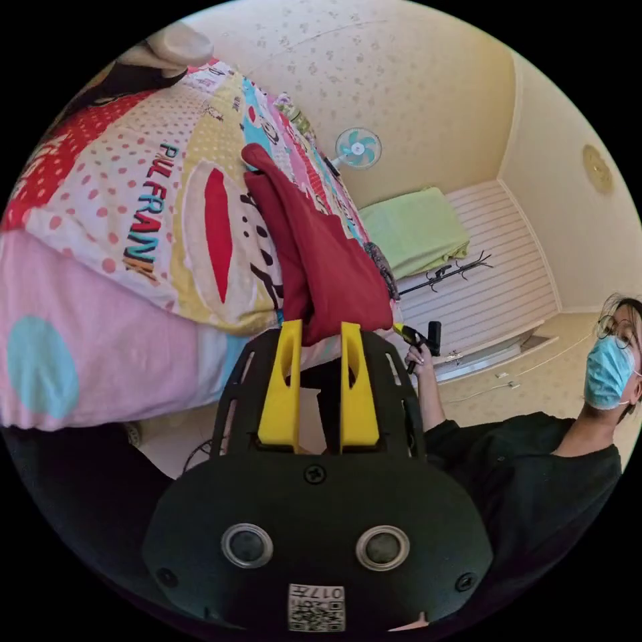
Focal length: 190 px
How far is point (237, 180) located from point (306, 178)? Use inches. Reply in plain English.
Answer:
Close to 21.9 inches.
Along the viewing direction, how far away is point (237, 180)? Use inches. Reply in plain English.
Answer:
About 8.8 inches from the camera.
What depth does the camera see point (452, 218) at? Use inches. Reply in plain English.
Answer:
The camera is 83.0 inches from point (452, 218).
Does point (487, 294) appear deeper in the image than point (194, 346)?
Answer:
Yes.
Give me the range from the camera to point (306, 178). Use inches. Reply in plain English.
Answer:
Roughly 24.7 inches from the viewpoint.
